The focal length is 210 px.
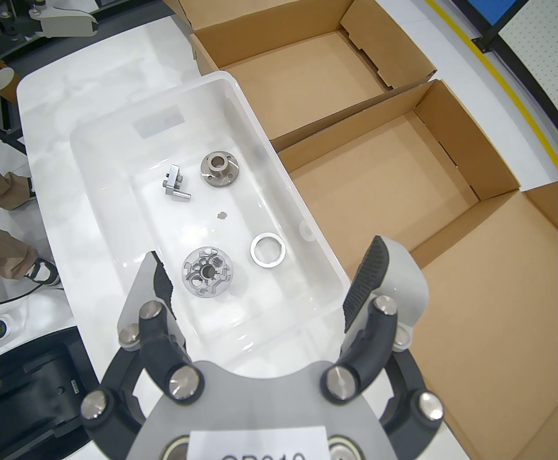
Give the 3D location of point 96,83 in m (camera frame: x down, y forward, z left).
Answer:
(-0.252, 0.333, 0.301)

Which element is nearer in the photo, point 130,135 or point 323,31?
point 130,135

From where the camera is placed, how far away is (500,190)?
30.8 centimetres

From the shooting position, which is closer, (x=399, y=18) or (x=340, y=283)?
(x=340, y=283)

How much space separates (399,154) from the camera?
1.141 ft

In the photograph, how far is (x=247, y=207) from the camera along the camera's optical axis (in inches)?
12.24

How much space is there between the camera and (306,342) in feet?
0.93

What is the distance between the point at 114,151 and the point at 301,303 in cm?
31.8

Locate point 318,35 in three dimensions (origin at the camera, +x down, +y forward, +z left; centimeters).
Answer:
(-37.8, 38.1, -8.8)

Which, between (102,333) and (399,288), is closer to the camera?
(399,288)

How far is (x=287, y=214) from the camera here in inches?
11.20

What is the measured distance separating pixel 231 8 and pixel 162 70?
15.2 cm

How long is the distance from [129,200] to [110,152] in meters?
0.07

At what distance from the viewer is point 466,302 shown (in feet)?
0.77

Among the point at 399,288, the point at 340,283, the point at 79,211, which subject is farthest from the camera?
the point at 79,211

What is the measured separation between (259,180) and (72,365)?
75.4 cm

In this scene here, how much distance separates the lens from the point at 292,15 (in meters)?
0.33

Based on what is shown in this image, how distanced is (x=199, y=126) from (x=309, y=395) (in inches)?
12.76

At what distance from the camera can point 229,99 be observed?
26.2 cm

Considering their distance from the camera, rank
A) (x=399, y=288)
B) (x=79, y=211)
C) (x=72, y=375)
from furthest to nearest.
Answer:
(x=72, y=375), (x=79, y=211), (x=399, y=288)

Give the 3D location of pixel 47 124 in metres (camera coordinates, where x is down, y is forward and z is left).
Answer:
(-0.173, 0.312, 0.366)

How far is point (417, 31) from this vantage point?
0.47m

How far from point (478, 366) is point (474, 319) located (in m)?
0.05
